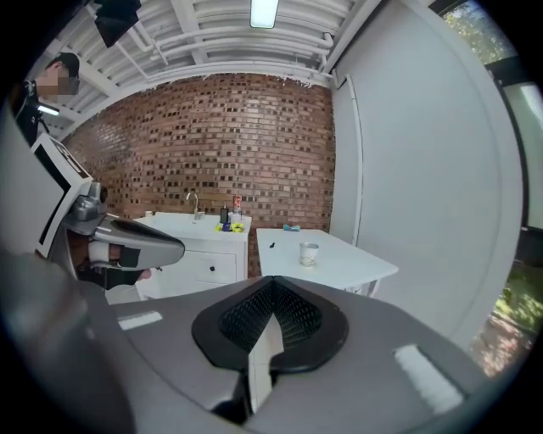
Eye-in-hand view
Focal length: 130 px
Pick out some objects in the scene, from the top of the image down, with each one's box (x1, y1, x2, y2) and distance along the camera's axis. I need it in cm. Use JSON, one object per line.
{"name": "small black object", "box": [220, 208, 229, 224], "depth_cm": 105.6}
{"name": "white sink cabinet", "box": [136, 213, 251, 300], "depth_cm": 73.1}
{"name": "yellow sponge", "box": [231, 223, 244, 232], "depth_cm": 80.2}
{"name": "white cup", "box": [299, 242, 319, 267], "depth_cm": 45.1}

